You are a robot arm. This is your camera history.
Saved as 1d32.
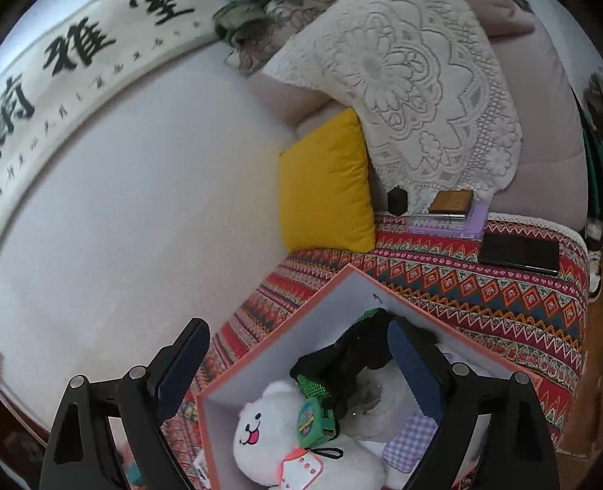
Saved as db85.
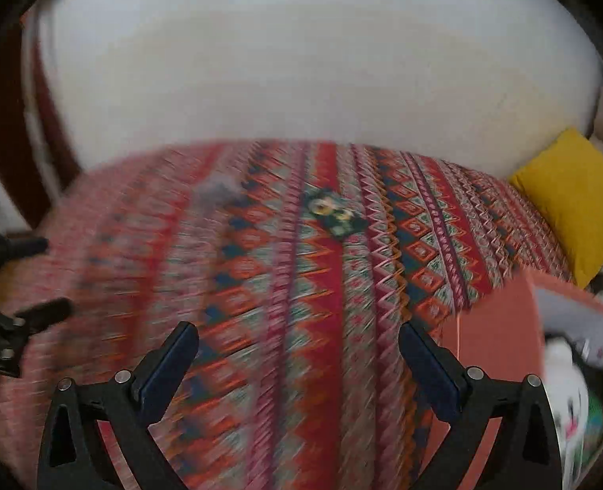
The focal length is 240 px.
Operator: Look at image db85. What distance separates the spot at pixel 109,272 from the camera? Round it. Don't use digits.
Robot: twenty-two centimetres
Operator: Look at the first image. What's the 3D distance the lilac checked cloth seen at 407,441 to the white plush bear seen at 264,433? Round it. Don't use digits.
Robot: seventeen centimetres
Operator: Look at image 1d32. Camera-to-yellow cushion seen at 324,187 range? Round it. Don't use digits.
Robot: sixty-eight centimetres
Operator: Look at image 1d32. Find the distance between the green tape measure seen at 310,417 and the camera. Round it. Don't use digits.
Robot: twenty-two centimetres
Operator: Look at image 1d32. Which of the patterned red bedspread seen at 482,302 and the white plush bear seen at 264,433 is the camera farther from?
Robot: the patterned red bedspread
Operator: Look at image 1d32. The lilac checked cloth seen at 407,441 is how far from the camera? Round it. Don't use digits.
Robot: seventeen centimetres
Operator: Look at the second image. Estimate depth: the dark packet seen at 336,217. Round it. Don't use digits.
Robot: twenty-eight centimetres
